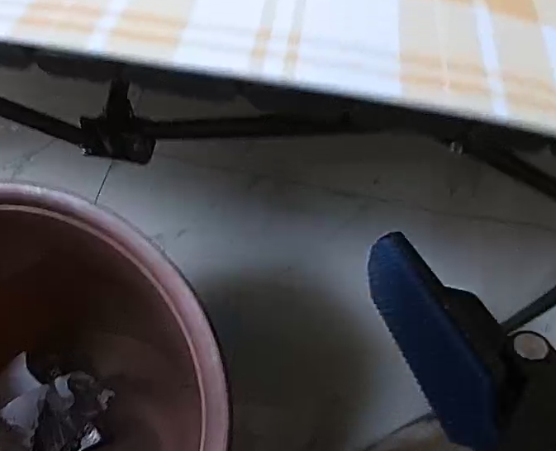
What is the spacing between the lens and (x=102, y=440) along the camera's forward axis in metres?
0.412

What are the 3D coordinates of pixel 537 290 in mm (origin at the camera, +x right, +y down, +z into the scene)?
(355, 106, 630)

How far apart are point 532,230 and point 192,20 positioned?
2.186ft

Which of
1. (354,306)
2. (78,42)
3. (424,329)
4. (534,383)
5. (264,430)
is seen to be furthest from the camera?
(354,306)

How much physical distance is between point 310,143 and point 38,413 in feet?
1.586

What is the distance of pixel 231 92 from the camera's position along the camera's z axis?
12.2 centimetres

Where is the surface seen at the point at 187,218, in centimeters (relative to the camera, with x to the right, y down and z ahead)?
(-11.3, -0.8, 63.7)

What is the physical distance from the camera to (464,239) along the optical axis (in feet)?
2.141

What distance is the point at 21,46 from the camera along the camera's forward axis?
0.119 meters

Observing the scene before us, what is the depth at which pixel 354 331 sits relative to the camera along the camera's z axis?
59.8cm

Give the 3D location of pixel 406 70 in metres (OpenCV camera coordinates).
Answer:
(0.034, -0.037, 0.122)

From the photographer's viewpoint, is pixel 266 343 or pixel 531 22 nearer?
pixel 531 22

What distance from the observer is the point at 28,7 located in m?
0.123

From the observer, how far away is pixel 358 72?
0.121 m

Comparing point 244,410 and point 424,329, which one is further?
point 244,410

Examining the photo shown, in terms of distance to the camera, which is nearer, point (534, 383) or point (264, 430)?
point (534, 383)

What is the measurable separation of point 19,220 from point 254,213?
39.2cm

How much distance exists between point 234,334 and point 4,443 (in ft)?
0.943

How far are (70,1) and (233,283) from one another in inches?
19.76

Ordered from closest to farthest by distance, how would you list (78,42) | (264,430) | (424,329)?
(424,329), (78,42), (264,430)

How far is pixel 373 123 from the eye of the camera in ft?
0.404

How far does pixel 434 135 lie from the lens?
0.124 meters

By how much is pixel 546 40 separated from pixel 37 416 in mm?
433
